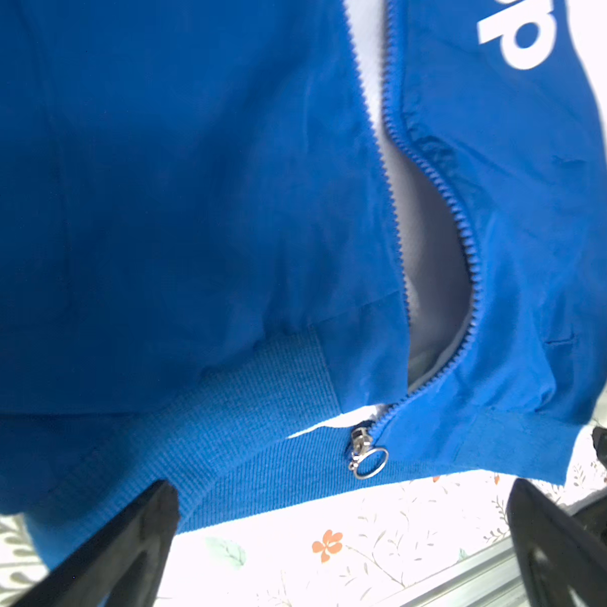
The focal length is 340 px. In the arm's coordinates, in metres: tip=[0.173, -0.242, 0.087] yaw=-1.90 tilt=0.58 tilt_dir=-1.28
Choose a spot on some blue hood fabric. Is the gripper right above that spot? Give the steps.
Blue hood fabric: at (131, 296)
Where the gripper would land: (287, 425)
Offset right in the picture ≈ -0.049 m
Offset up in the picture ≈ 0.051 m
Picture right, in the arm's axes = (cos(yaw), sin(yaw)) = (cos(-1.90), sin(-1.90)) = (-0.323, -0.946)
Picture up, in the arm's axes = (-sin(yaw), cos(yaw)) = (0.946, -0.323)
Move = offset right × picture right + offset up × picture up = -0.049 × (-0.323, -0.946) + 0.051 × (0.946, -0.323) = (0.064, 0.030) m
Goal = tip + move = (0.173, -0.242) + (0.064, 0.030) = (0.237, -0.212) m
Distance to move = √(0.064² + 0.030²) = 0.071 m
Lined up (within 0.02 m)? 0.071 ≥ 0.02, so no
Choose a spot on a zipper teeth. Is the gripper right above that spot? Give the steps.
Zipper teeth: at (394, 125)
Where the gripper would land: (287, 425)
Offset right in the picture ≈ 0.057 m
Offset up in the picture ≈ 0.116 m
Picture right, in the arm's axes = (cos(yaw), sin(yaw)) = (cos(-1.90), sin(-1.90)) = (-0.323, -0.946)
Picture up, in the arm's axes = (-sin(yaw), cos(yaw)) = (0.946, -0.323)
Move = offset right × picture right + offset up × picture up = 0.057 × (-0.323, -0.946) + 0.116 × (0.946, -0.323) = (0.091, -0.091) m
Goal = tip + move = (0.173, -0.242) + (0.091, -0.091) = (0.264, -0.333) m
Distance to move = √(0.091² + (-0.091)²) = 0.129 m
Lined up (within 0.02 m)? 0.129 ≥ 0.02, so no
